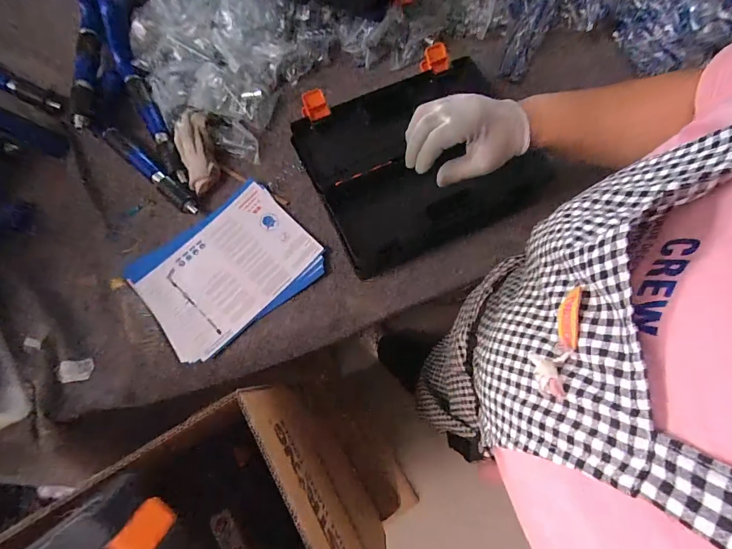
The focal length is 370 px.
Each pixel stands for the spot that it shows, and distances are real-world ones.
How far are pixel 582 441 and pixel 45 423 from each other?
2.372 ft

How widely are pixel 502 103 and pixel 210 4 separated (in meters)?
0.67

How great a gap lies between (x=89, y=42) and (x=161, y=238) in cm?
40.2

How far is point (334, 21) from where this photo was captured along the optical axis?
72.5 centimetres

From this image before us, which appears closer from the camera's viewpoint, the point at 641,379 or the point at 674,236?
the point at 641,379

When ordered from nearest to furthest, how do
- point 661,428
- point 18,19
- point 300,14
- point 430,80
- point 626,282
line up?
point 661,428 < point 626,282 < point 430,80 < point 300,14 < point 18,19

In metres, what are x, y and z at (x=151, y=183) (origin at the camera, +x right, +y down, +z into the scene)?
(-0.382, -0.162, 0.675)

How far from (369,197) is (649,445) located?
50.4cm

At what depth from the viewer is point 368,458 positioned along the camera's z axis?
2.682ft

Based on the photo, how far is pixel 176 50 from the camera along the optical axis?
2.362ft

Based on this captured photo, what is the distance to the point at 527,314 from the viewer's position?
284 mm

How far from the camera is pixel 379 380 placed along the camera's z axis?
141.3 centimetres

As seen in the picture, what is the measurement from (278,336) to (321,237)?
0.19 meters

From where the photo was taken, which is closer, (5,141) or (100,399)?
(100,399)

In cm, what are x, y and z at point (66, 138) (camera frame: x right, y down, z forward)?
(-54.8, -24.9, 70.4)

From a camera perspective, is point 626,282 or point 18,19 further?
point 18,19

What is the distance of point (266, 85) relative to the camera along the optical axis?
72.3cm

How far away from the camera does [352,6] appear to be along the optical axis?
2.225 ft

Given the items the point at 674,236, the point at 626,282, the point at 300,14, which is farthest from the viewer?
the point at 300,14

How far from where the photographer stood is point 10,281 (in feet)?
2.05

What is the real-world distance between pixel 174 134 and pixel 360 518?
2.441 ft

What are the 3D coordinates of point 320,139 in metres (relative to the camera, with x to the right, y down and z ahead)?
(-0.074, -0.222, 0.612)

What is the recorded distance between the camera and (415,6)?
689mm
